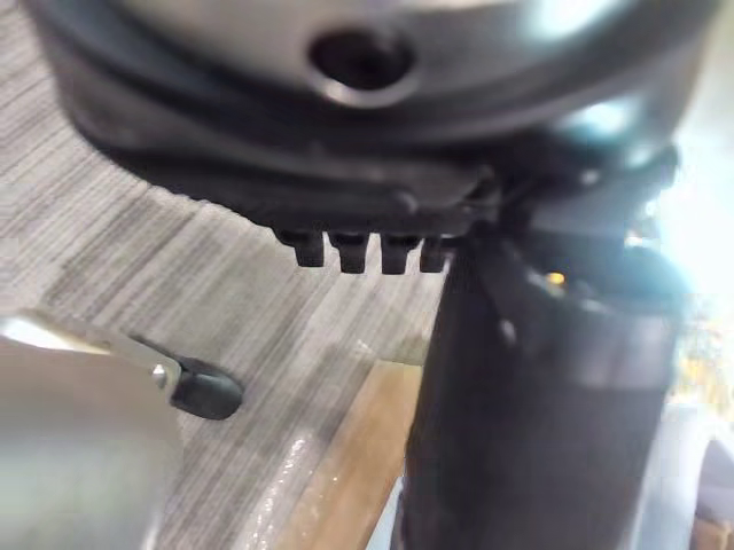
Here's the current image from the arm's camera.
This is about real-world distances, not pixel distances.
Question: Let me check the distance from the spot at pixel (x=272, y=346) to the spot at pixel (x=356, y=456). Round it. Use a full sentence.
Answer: The Euclidean distance from the spot at pixel (x=272, y=346) to the spot at pixel (x=356, y=456) measures 23cm.

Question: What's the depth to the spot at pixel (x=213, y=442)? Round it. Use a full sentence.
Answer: The z-distance from the camera to the spot at pixel (x=213, y=442) is 55cm.

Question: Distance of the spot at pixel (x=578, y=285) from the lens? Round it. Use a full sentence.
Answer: The camera sees the spot at pixel (x=578, y=285) at a depth of 5cm.

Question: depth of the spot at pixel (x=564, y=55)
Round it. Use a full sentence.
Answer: In camera coordinates, the spot at pixel (x=564, y=55) has a depth of 4cm.

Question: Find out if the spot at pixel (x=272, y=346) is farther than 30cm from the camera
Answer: yes

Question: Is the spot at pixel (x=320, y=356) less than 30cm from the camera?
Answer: no

